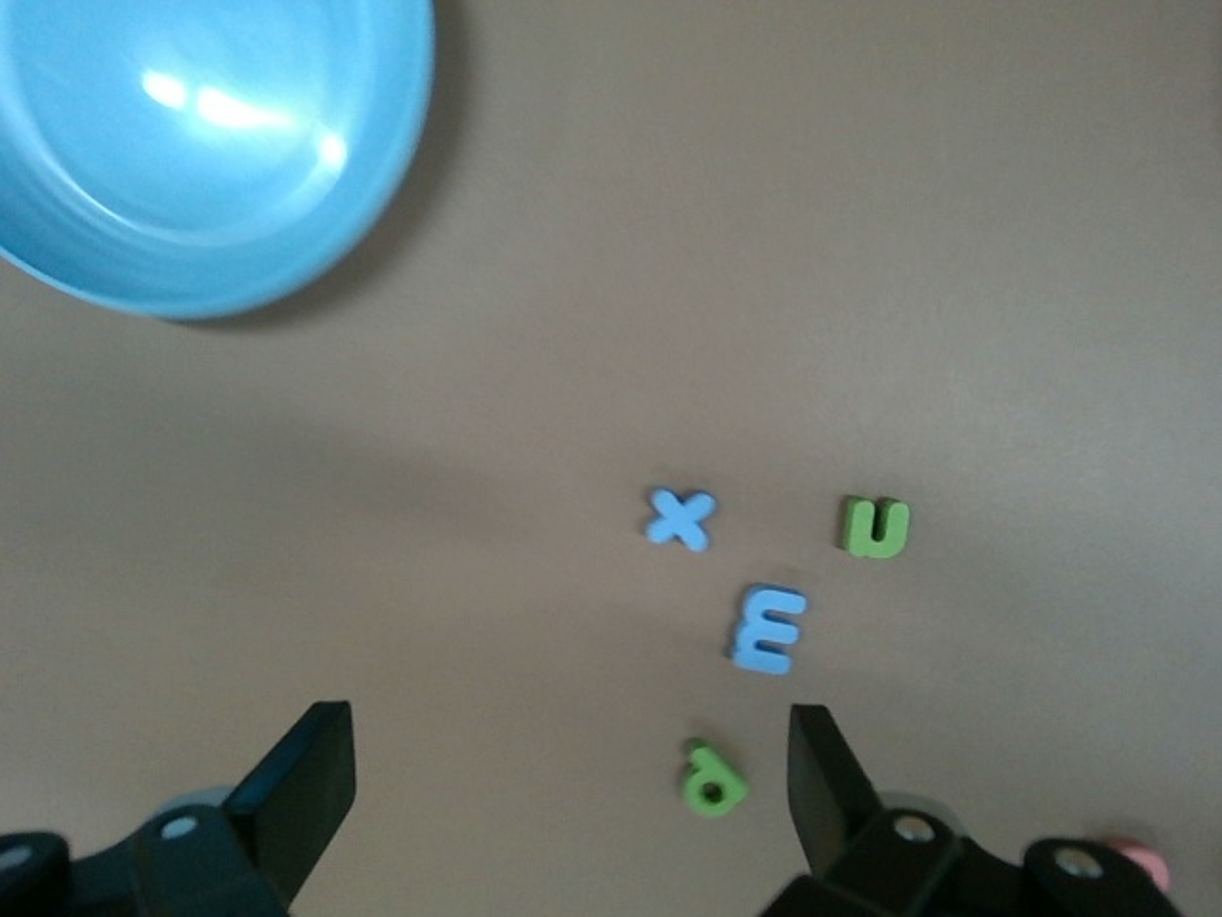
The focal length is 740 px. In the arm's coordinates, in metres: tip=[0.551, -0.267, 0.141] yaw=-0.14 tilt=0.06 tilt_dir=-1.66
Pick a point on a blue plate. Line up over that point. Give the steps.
Blue plate: at (201, 151)
Going straight down, the gripper lands at: (591, 563)
Offset right in the image ≈ -0.143 m
Offset up in the image ≈ 0.166 m
Image right, in the arm's axes = (cos(yaw), sin(yaw)) = (cos(-0.14), sin(-0.14)) = (0.990, -0.140)
Image up, in the arm's axes = (-sin(yaw), cos(yaw)) = (0.140, 0.990)
Move = offset right × image right + offset up × image up = -0.143 × (0.990, -0.140) + 0.166 × (0.140, 0.990) = (-0.118, 0.184) m
New position = tip + move = (0.551, -0.267) + (-0.118, 0.184) = (0.433, -0.083) m
Distance to move = √((-0.118)² + 0.184²) = 0.219 m
Lined up to begin with (within 0.02 m)? 0.219 ≥ 0.02, so no
